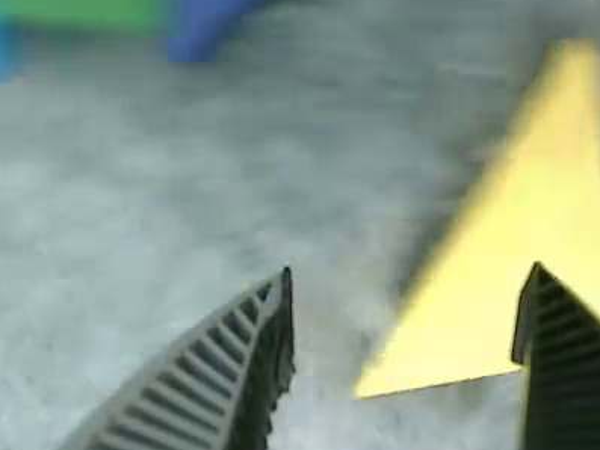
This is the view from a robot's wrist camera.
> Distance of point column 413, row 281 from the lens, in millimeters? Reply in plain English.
The z-distance from the camera to point column 413, row 281 is 159 mm.
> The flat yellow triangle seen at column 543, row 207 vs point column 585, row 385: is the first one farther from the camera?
Yes
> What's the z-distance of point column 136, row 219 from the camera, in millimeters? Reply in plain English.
Point column 136, row 219 sits 162 mm from the camera.
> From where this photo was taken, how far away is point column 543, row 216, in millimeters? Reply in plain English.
The distance from the camera to point column 543, row 216 is 149 mm.
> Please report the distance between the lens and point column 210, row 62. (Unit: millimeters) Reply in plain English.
The z-distance from the camera to point column 210, row 62 is 145 mm.
